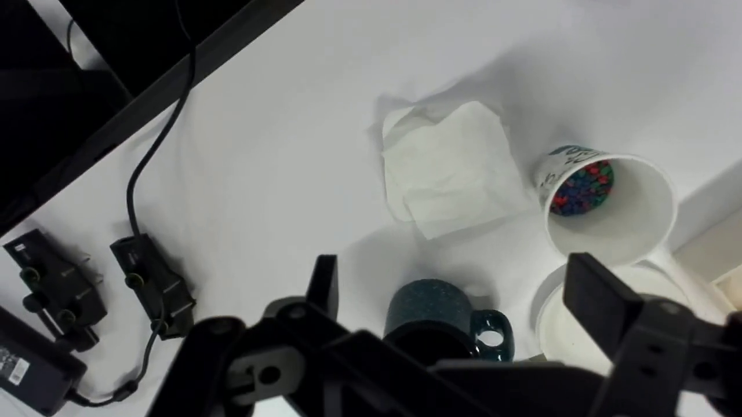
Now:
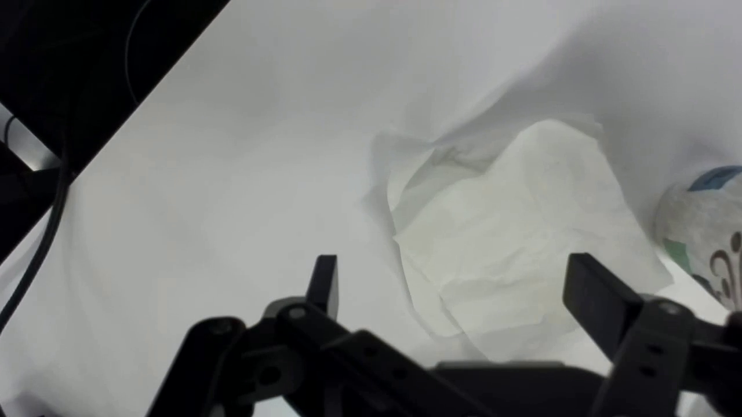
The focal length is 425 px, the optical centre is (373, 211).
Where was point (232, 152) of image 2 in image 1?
[295, 87]
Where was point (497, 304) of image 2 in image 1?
[435, 205]
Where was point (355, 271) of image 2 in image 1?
[355, 172]
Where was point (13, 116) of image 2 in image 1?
[72, 18]
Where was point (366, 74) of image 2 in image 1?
[381, 55]
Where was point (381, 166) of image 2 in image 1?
[381, 111]
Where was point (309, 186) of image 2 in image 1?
[337, 115]
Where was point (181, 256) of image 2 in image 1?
[252, 146]
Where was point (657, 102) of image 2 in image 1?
[541, 101]
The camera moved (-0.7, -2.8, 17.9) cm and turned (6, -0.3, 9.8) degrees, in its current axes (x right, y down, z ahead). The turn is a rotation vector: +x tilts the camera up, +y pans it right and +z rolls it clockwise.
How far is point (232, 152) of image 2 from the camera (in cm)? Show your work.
Same point in image 1: (295, 87)
Lens distortion: small
With the camera's turn undone = (295, 87) rotated by (-6, 0.3, -9.8) degrees = (283, 148)
Disparity in x = 283 - 232 = 51 px
Pixels from centre = 283 - 373 = -90 px
Depth = (focal length · move right - pixels from centre · move ahead) / disparity = (425 · (-0.7) - (-90) · 17.9) / 51 = (-297.5 - (-1611)) / 51 = 1313.5 / 51 = 25.8 cm
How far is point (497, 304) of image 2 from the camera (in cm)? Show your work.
Same point in image 1: (435, 205)
Lens distortion: small
With the camera's turn undone = (435, 205) rotated by (-6, 0.3, -9.8) degrees = (439, 239)
Disparity in y = 239 - 304 = -65 px
Pixels from centre = 239 - 211 = 28 px
Depth = (focal length · move down - pixels from centre · move ahead) / disparity = (425 · (-2.8) - 28 · 17.9) / (-65) = (-1190 - 501.2) / (-65) = -1691.2 / (-65) = 26.0 cm
